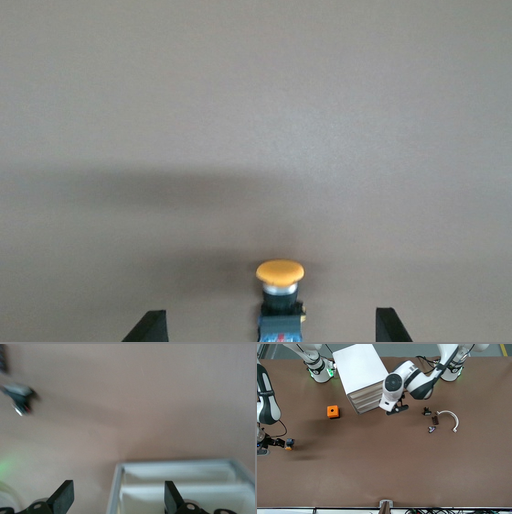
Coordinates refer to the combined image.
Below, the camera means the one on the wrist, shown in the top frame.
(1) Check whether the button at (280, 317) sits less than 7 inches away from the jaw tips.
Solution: Yes
